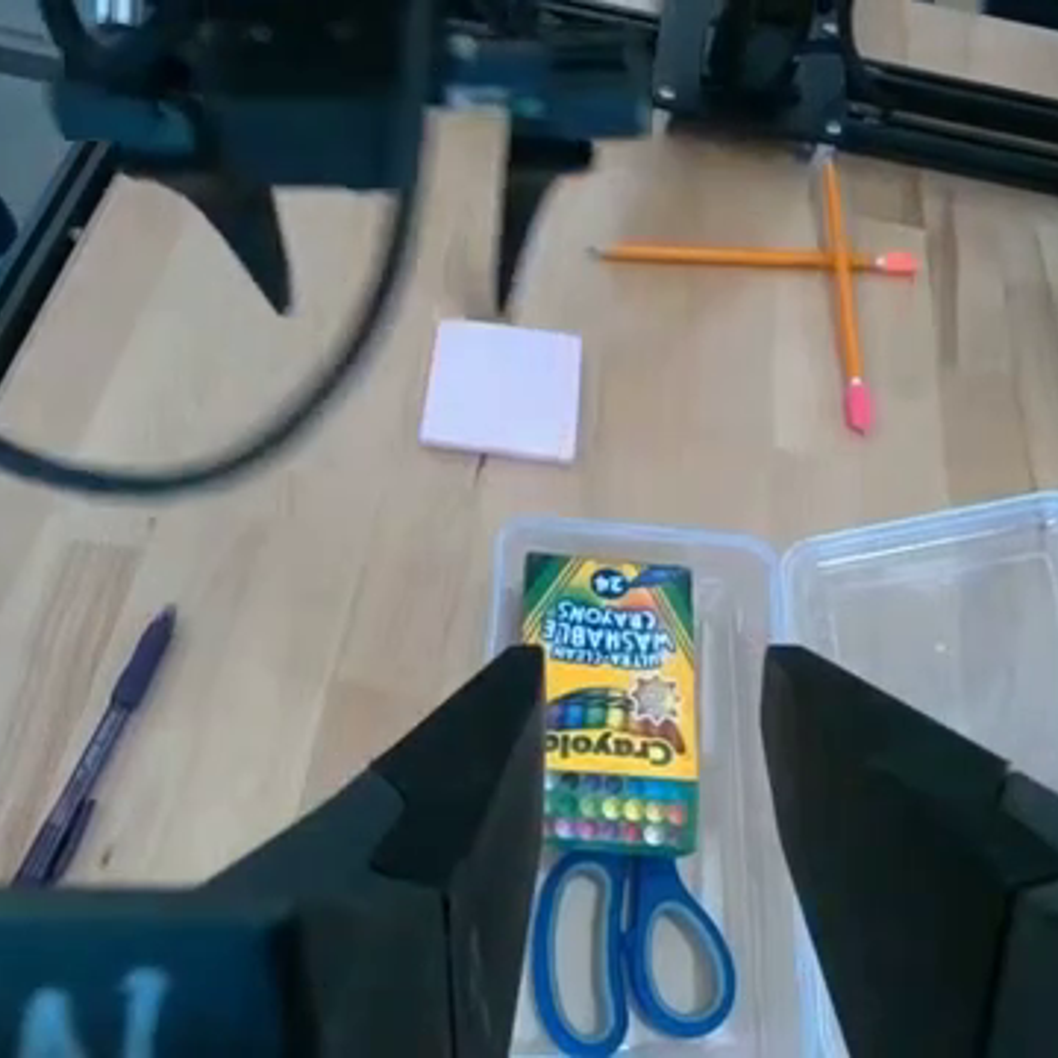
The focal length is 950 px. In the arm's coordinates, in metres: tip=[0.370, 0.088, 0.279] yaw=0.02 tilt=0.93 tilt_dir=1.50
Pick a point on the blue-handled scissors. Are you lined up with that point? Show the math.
Blue-handled scissors: pixel (630, 938)
Spot straight below the gripper: (496, 984)
Gap right in the image ≈ 0.050 m
Gap up in the image ≈ 0.017 m
Image right, in the arm's axes = (cos(yaw), sin(yaw)) = (cos(0.02), sin(0.02)) = (1.000, 0.020)
Image up, in the arm's axes = (-sin(yaw), cos(yaw)) = (-0.020, 1.000)
Move = gap right · image right + gap up · image up = 0.050 · (1.000, 0.020) + 0.017 · (-0.020, 1.000) = (0.050, 0.018) m
Target = tip + move = (0.370, 0.088) + (0.050, 0.018) = (0.420, 0.106) m
Distance to move = √(0.050² + 0.018²) = 0.053 m
Lined up (within 0.02 m)? 0.053 ≥ 0.02, so no
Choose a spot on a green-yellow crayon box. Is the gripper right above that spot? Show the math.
Green-yellow crayon box: pixel (618, 709)
Spot straight below the gripper: (496, 984)
Gap right in the image ≈ 0.041 m
Gap up in the image ≈ 0.094 m
Image right, in the arm's axes = (cos(yaw), sin(yaw)) = (cos(0.02), sin(0.02)) = (1.000, 0.020)
Image up, in the arm's axes = (-sin(yaw), cos(yaw)) = (-0.020, 1.000)
Move = gap right · image right + gap up · image up = 0.041 · (1.000, 0.020) + 0.094 · (-0.020, 1.000) = (0.039, 0.095) m
Target = tip + move = (0.370, 0.088) + (0.039, 0.095) = (0.409, 0.183) m
Distance to move = √(0.039² + 0.095²) = 0.103 m
Lined up (within 0.02 m)? 0.103 ≥ 0.02, so no
